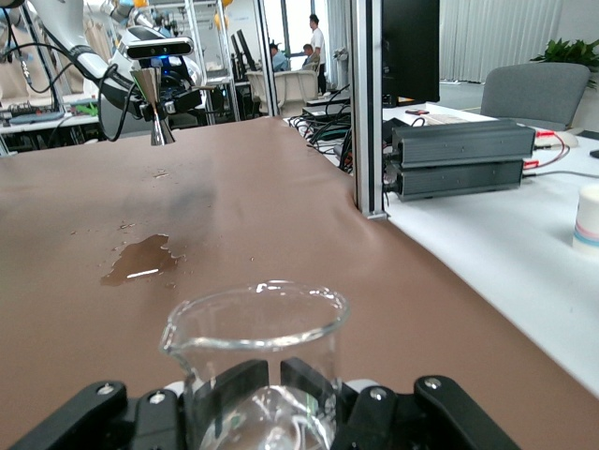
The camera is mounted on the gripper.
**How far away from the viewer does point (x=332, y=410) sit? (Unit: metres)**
0.111 metres.

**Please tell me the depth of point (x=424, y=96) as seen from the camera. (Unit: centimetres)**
93.5 centimetres.

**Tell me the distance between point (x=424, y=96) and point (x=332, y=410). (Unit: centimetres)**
96.5 centimetres.

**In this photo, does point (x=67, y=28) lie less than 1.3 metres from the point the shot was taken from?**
Yep.

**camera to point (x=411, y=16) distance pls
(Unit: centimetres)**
91.2 centimetres.

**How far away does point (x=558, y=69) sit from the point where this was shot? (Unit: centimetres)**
160.2 centimetres.

